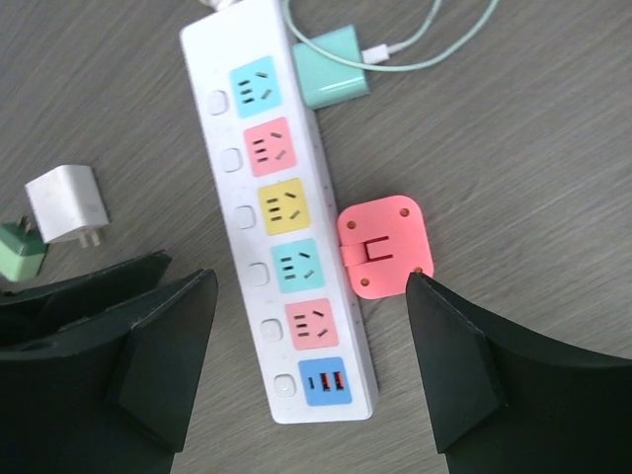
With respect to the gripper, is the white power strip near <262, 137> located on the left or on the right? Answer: left
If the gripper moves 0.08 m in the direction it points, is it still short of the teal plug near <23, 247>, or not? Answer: Yes.
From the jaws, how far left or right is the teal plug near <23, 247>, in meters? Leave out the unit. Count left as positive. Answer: 0.274
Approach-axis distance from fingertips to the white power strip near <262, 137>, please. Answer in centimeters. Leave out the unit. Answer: 14.0
